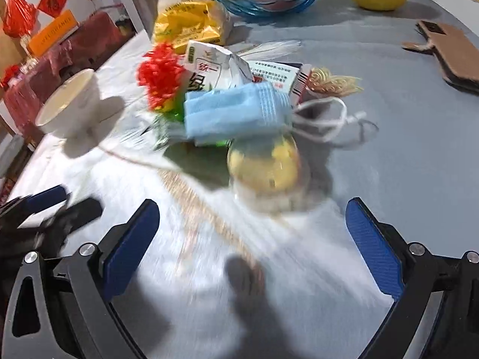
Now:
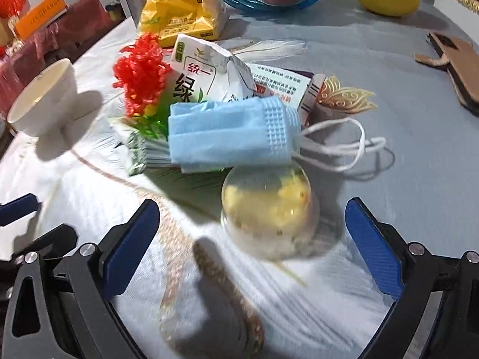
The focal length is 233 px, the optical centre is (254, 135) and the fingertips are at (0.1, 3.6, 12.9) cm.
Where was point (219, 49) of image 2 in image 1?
[222, 49]
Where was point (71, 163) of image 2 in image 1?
[99, 157]
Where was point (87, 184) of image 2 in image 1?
[114, 172]
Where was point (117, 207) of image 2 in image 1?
[142, 187]
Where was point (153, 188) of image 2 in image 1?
[173, 167]
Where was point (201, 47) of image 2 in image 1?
[208, 49]
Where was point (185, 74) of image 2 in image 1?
[196, 72]
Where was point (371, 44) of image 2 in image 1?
[362, 38]
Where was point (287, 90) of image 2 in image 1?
[280, 79]
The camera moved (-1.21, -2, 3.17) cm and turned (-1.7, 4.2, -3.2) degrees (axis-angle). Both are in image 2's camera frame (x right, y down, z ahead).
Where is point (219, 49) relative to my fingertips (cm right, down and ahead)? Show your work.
Match in image 1: (222, 49)
Lens distortion: small
Corrected for the turn = (222, 49) rotated by (1.7, -4.2, 3.2) degrees = (209, 38)
Shift in y = 38 - 49 = -11 px
Pixels from centre = 38 - 135 = -97 px
Depth = (focal length * move down - pixels from centre * move ahead) / shift = (233 * (-2) - (-97) * 3.17) / (-11) = (-466 - (-307.49)) / (-11) = -158.51 / (-11) = 14.4 cm
Right of the camera: about -2.3 cm
Down from the camera: about -5.7 cm
Offset = (right, down, depth) - fingertips = (-2.3, -5.7, 14.4) - (0.1, 3.6, 12.9) = (-2.4, -9.3, 1.5) cm
Is that point where the fingertips would close? no
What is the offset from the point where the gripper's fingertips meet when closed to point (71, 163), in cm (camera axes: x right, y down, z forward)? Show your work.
Match in image 1: (99, 157)
Lens distortion: too large to triangulate
Estimated depth: about 17.9 cm
Right of the camera: about -18.2 cm
Down from the camera: about 2.8 cm
Offset = (right, down, depth) - fingertips = (-18.2, 2.8, 17.9) - (0.1, 3.6, 12.9) = (-18.3, -0.8, 5.0) cm
Is that point where the fingertips would close? no
